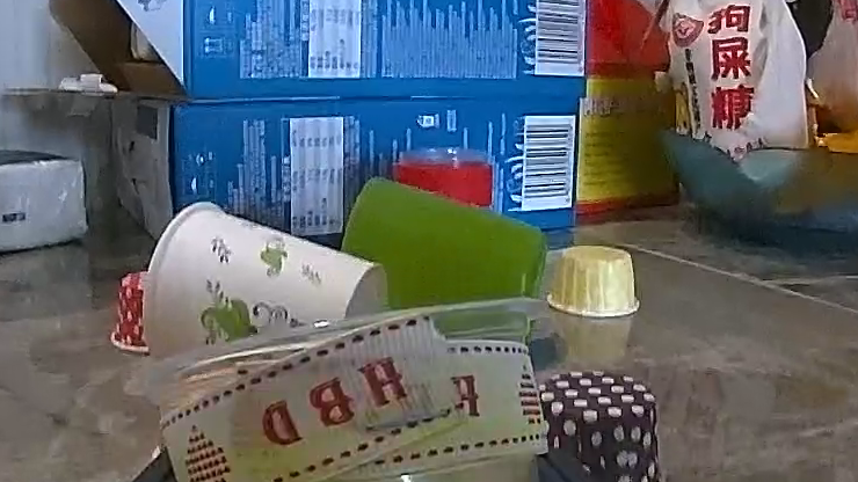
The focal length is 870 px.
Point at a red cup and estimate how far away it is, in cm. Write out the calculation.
Pixel: (470, 172)
Endpoints: (397, 159), (493, 183)
Apparent size = √((493 - 397)² + (183 - 159)²) = 99 px
True size ≈ 5.8 cm
Distance from the camera = focal length × true size / apparent size = 870 × 5.8 / 99 = 51.0 cm
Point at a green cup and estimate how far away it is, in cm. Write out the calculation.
Pixel: (437, 249)
Endpoints: (345, 230), (540, 289)
Apparent size = √((540 - 345)² + (289 - 230)²) = 204 px
True size ≈ 8.7 cm
Distance from the camera = focal length × true size / apparent size = 870 × 8.7 / 204 = 37.1 cm
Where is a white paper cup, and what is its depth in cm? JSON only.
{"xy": [225, 276], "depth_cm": 32.6}
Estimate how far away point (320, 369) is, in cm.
11.8
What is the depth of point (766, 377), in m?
0.347
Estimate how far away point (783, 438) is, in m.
0.287
